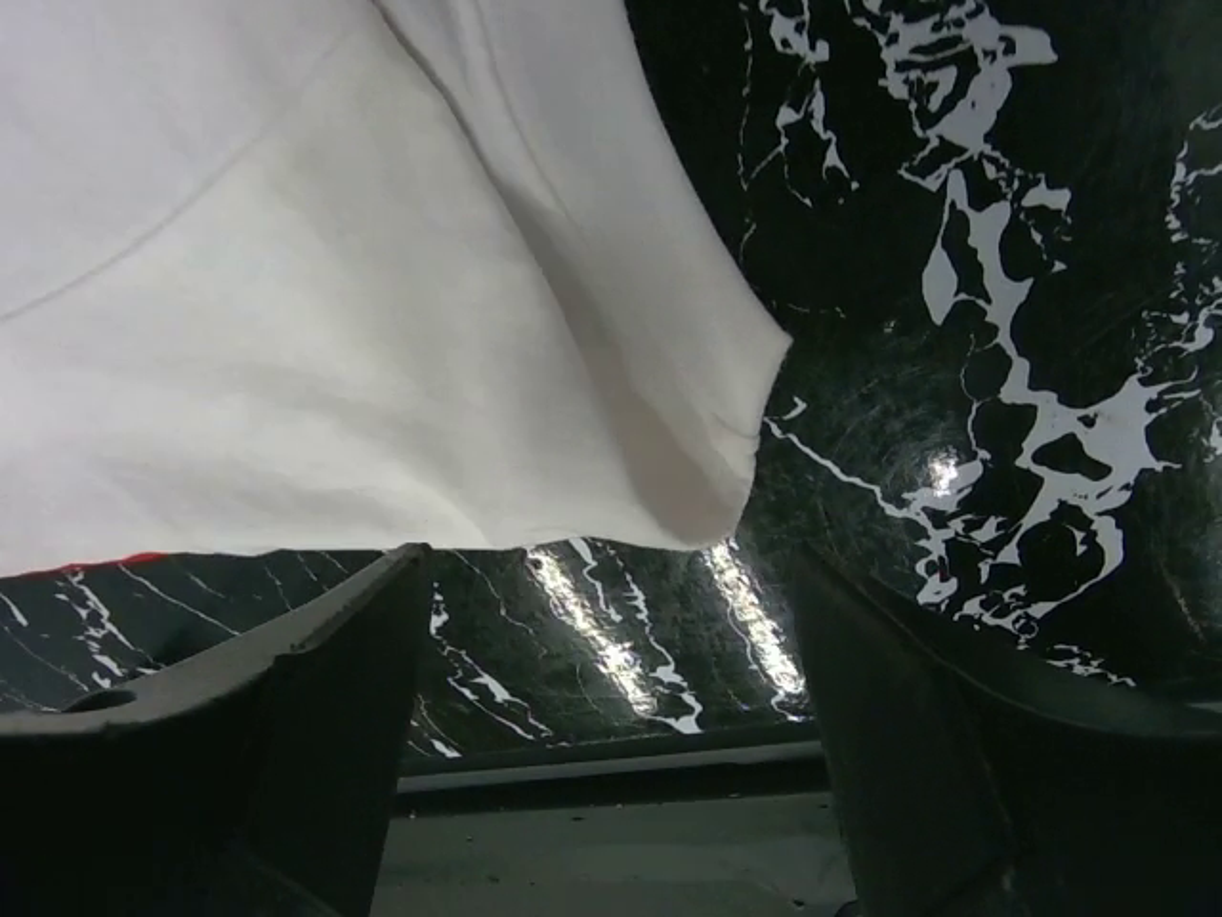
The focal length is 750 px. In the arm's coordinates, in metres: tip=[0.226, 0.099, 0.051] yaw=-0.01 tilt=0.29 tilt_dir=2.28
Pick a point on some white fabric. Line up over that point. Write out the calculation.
White fabric: at (316, 310)
Where the gripper would land: (642, 452)
Error right in the image ~ -0.076 m
Error up in the image ~ 0.032 m
Image right, in the arm's axes = (cos(yaw), sin(yaw)) = (cos(-0.01), sin(-0.01)) = (1.000, -0.010)
Image up, in the arm's axes = (-sin(yaw), cos(yaw)) = (0.010, 1.000)
Move = error right * image right + error up * image up = -0.076 * (1.000, -0.010) + 0.032 * (0.010, 1.000) = (-0.076, 0.033) m
New position = tip + move = (0.226, 0.099) + (-0.076, 0.033) = (0.150, 0.132) m
Distance to move = sqrt((-0.076)**2 + 0.033**2) = 0.083 m
Lined up to begin with (within 0.02 m)? 0.083 >= 0.02, so no
